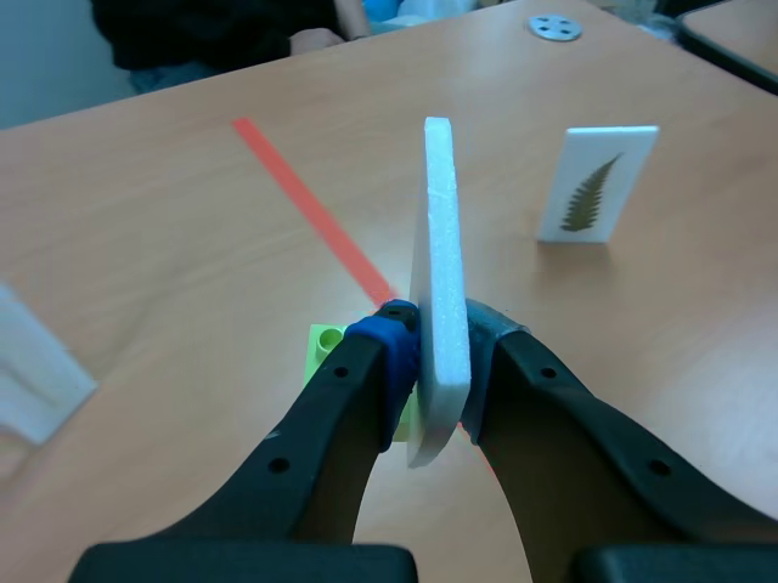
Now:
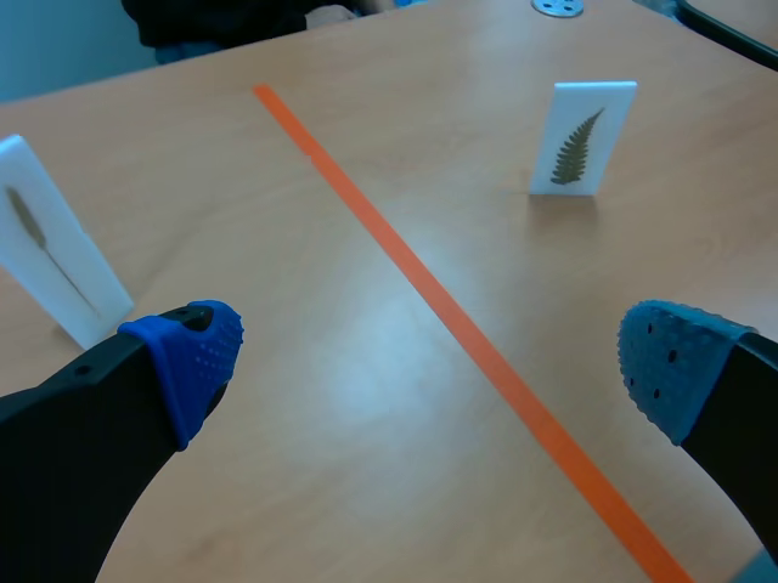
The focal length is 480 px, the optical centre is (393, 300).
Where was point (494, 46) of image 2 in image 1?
[490, 73]
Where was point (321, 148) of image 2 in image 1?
[308, 191]
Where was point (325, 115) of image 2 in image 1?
[312, 153]
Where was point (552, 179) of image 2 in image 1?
[562, 226]
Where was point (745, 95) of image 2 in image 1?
[754, 126]
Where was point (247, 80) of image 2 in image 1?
[226, 113]
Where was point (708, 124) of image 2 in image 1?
[718, 159]
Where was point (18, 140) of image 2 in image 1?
out of view
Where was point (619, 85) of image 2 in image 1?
[638, 130]
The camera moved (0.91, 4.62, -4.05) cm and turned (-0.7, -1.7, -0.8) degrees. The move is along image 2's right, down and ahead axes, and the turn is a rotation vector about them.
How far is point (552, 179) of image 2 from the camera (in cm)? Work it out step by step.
Same point in image 1: (562, 226)
Lens distortion: small
Without the rotation = (562, 226) rotated by (0.7, 1.7, 0.8) degrees = (580, 222)
Disparity in y = 222 - 179 = 43 px
Pixels from centre = 222 - 300 = -78 px
Depth = (focal length * move down - pixels from centre * move ahead) / disparity = (480 * 4.62 - (-78) * (-4.05)) / 43 = (2217.6 - 315.9) / 43 = 1901.7 / 43 = 44.2 cm
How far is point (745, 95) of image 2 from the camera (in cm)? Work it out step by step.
Same point in image 1: (754, 126)
Lens distortion: small
Without the rotation = (754, 126) rotated by (0.7, 1.7, 0.8) degrees = (781, 120)
Disparity in x = 781 - 745 = 36 px
Pixels from centre = 781 - 393 = 388 px
Depth = (focal length * move right - pixels from centre * move ahead) / disparity = (480 * 0.91 - 388 * (-4.05)) / 36 = (436.8 - (-1571.4)) / 36 = 2008.2 / 36 = 55.8 cm
